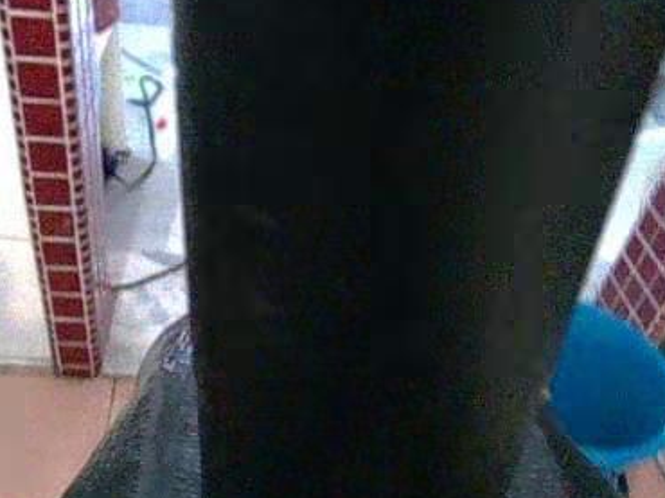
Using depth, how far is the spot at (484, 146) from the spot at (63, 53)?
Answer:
Around 30.9 inches
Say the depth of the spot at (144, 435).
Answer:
Around 2.5 inches
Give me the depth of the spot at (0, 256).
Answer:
Around 36.4 inches
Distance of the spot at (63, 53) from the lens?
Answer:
Around 29.5 inches
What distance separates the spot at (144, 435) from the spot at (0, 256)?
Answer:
Around 37.8 inches
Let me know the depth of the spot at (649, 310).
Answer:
Around 47.2 inches
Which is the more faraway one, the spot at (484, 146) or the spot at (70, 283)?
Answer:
The spot at (70, 283)
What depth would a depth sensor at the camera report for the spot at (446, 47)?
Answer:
Around 2.0 inches
